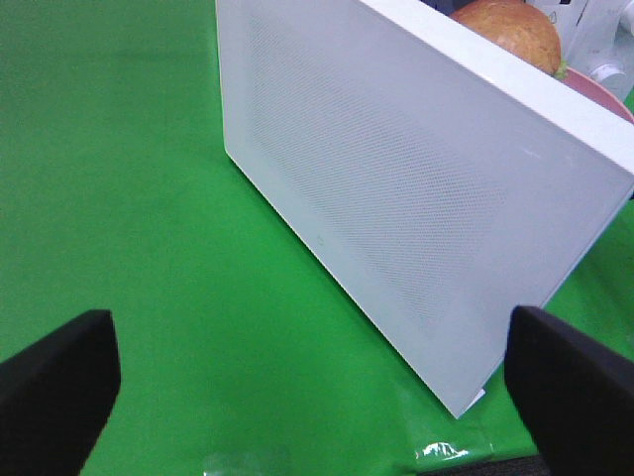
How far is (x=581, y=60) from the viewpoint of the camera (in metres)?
0.503

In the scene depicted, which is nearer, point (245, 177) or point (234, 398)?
point (234, 398)

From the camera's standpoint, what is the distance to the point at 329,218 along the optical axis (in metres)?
0.381

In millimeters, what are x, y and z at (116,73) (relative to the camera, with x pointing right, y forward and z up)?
(-252, 626, 181)

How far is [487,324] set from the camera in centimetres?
27.4

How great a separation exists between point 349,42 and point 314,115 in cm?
7.2

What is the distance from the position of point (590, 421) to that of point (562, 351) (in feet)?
0.044

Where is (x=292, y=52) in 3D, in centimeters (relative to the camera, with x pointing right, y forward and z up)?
(-1.5, 32.6, 10.9)

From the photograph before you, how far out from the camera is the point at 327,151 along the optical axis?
341mm

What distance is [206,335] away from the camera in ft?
1.310

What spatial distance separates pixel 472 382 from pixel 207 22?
0.625 metres

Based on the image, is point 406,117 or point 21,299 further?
point 21,299

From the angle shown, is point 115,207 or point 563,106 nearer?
point 563,106

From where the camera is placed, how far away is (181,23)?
0.718m

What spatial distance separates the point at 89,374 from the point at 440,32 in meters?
0.205

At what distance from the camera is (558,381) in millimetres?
100

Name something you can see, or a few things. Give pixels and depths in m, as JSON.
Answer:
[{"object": "microwave door", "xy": [396, 189], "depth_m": 0.292}]

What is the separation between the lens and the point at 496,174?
225 millimetres
